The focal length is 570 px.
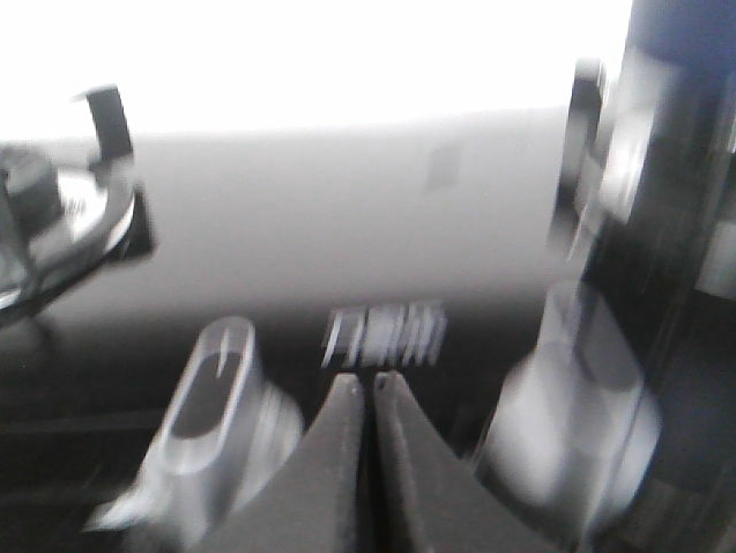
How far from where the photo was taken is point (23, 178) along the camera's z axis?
30.5 cm

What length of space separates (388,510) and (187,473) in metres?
0.069

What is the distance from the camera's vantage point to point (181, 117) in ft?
1.784

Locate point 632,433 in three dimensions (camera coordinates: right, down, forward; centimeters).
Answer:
(7.1, 4.2, 15.5)

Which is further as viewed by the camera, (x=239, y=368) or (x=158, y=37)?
(x=158, y=37)

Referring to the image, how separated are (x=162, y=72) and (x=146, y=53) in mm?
20

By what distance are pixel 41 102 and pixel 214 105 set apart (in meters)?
0.160

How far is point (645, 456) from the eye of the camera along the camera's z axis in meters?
0.170

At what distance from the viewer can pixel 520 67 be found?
21.27 inches

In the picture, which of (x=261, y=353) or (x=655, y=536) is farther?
(x=261, y=353)

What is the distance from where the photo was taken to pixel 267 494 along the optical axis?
0.073m

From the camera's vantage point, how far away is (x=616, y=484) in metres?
0.153

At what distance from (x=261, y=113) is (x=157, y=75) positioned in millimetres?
99

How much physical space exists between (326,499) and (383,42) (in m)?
0.511

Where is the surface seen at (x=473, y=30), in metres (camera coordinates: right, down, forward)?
(0.097, -0.227, 0.520)

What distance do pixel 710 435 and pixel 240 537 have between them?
18.7cm

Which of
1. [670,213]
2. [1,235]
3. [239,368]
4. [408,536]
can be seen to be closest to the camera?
[408,536]

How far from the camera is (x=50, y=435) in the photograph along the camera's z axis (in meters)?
0.200

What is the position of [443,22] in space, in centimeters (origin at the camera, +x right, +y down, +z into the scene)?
(6.9, -23.2, 51.5)

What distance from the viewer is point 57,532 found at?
168 millimetres

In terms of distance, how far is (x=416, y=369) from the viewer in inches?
8.88

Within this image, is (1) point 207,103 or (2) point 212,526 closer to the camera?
(2) point 212,526

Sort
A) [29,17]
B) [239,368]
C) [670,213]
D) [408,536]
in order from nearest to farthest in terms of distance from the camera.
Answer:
[408,536], [239,368], [670,213], [29,17]
